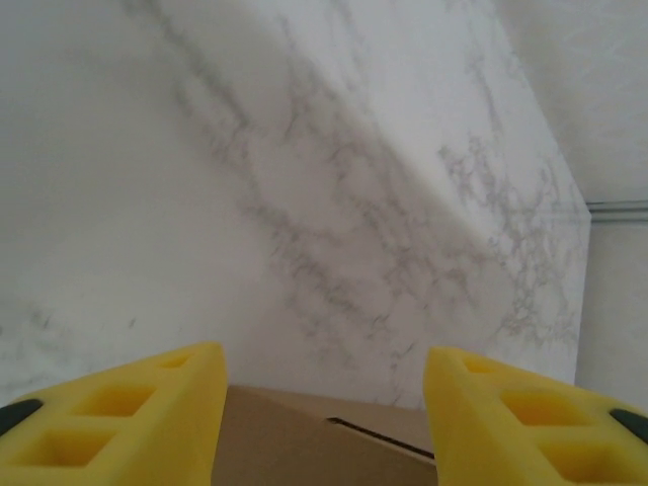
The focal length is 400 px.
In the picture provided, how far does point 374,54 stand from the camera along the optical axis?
0.746 ft

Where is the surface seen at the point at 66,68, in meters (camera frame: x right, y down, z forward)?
(-0.077, -0.052, 0.118)

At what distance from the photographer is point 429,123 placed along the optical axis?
27.5 centimetres

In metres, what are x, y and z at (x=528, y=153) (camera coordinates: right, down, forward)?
(0.227, -0.097, 0.435)

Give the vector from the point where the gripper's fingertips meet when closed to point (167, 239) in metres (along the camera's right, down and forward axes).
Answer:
(-0.057, -0.030, 0.047)

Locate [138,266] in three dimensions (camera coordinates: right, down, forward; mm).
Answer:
(-63, 9, 135)

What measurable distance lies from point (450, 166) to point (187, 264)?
22.0 centimetres

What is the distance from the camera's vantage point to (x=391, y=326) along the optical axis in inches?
9.72

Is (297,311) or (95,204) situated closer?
(95,204)

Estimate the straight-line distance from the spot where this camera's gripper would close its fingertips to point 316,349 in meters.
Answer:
0.107

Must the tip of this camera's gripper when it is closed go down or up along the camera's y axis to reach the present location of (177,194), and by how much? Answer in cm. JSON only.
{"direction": "up", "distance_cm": 4.7}

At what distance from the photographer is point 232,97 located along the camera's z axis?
0.523 ft

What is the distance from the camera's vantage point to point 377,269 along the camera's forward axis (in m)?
0.235

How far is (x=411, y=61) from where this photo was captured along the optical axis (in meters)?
0.256

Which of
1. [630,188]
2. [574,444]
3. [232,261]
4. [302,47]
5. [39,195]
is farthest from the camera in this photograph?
[630,188]

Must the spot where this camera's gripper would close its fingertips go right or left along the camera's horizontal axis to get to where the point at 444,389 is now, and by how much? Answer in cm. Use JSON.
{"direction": "right", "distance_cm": 2.4}

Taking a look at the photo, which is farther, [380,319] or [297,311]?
[380,319]

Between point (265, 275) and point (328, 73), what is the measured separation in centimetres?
10.7

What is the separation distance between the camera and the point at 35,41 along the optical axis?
112 millimetres

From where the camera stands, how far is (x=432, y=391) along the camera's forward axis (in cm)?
8.9

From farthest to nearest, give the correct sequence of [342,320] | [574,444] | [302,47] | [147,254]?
[342,320]
[302,47]
[147,254]
[574,444]

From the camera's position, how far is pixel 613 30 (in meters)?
0.384

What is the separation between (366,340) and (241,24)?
0.171 meters

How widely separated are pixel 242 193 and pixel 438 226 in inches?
6.76

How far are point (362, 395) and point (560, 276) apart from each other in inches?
17.87

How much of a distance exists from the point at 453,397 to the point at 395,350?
0.180m

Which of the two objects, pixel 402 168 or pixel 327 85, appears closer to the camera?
pixel 327 85
